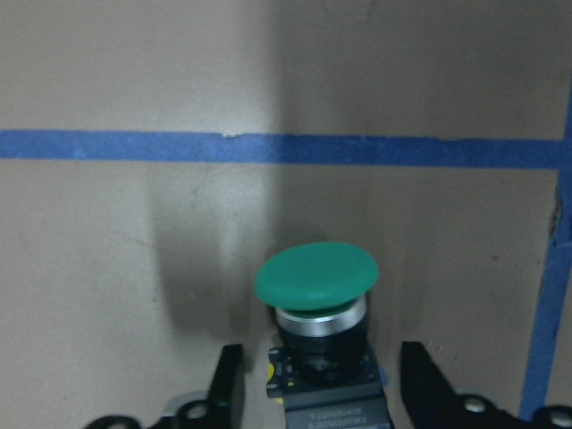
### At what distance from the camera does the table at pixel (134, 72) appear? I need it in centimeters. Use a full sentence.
Along the camera's viewing axis, the table at pixel (134, 72) is 13.5 cm out.

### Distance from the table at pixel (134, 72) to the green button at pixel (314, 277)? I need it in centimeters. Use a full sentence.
The segment joining the green button at pixel (314, 277) and the table at pixel (134, 72) has a length of 8.8 cm.

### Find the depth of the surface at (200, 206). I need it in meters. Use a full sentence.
The surface at (200, 206) appears at a camera distance of 0.145 m.

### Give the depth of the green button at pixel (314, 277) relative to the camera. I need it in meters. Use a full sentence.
Seen from the camera, the green button at pixel (314, 277) lies at a depth of 0.126 m.

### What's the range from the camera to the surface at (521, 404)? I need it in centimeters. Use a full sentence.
The surface at (521, 404) lies at roughly 16.3 cm from the camera.

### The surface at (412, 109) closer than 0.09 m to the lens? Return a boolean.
false

